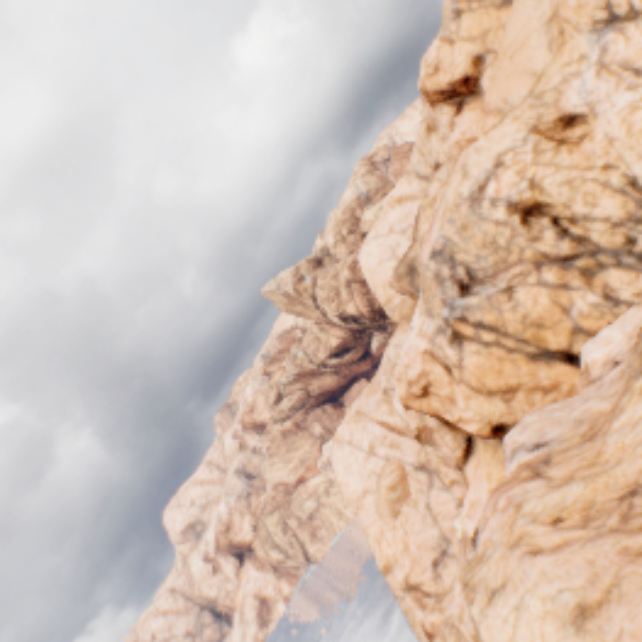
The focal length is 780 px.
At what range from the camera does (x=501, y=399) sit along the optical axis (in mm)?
51882

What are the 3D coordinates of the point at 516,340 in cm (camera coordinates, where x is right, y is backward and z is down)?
(1229, -4937, 113)

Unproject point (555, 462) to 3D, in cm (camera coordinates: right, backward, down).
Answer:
(930, -3137, 552)

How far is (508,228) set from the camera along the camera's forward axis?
4806 centimetres

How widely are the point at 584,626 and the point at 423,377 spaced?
3230cm

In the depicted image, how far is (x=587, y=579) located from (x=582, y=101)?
110 feet

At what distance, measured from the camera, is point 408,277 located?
2674 inches

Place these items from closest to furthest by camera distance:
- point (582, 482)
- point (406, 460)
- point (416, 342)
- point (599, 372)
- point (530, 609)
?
point (530, 609) → point (582, 482) → point (599, 372) → point (416, 342) → point (406, 460)

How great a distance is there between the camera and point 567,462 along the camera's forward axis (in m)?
30.7

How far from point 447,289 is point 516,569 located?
26985 millimetres

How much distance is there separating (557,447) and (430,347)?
2141 cm

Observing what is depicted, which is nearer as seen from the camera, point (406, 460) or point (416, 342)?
point (416, 342)

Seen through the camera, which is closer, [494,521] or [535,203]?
[494,521]

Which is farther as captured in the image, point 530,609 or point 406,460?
point 406,460

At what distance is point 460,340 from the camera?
51736 millimetres

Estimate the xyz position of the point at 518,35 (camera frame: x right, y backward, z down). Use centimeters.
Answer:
(1459, -5738, -2097)

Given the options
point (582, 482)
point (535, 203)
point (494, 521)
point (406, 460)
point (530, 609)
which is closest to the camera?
point (530, 609)

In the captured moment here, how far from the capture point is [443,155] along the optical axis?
70900 mm

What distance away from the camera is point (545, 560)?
26.2 meters

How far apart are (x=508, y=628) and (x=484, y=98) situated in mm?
47047

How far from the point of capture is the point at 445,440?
59.5m

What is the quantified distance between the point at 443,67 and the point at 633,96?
26.2 m

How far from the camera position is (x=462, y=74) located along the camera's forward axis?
67688 millimetres
